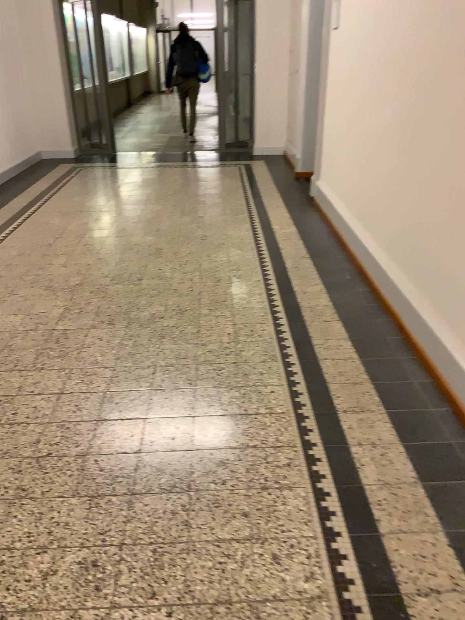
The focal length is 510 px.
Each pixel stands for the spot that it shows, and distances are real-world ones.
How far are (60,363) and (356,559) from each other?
164 cm

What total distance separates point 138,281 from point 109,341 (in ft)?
2.72

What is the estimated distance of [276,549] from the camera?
1560mm

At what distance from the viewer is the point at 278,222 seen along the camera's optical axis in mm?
4555

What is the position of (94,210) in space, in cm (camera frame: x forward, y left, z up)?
(496, 132, 89)

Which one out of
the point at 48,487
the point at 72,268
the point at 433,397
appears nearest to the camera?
the point at 48,487

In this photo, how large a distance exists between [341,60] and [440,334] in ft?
8.68

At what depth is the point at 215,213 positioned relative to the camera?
15.9ft

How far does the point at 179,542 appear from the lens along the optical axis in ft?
5.21

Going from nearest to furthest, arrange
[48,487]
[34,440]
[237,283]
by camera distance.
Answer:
[48,487], [34,440], [237,283]

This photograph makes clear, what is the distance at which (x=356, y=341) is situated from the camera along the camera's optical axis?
269cm

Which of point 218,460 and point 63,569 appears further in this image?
point 218,460

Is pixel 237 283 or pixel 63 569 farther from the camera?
pixel 237 283

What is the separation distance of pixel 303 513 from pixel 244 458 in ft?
1.06

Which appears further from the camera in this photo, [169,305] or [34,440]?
[169,305]

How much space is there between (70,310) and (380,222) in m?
1.94

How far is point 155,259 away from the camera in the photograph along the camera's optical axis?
3830mm

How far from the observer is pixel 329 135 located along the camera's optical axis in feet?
14.7

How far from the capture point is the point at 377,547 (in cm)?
155

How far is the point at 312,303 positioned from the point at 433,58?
4.70 feet

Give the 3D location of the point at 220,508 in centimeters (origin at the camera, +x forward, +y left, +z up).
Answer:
(171, 4, -68)

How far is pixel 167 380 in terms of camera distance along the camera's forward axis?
2389 mm

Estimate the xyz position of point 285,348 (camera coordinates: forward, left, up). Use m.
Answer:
(2.64, -0.28, -0.23)
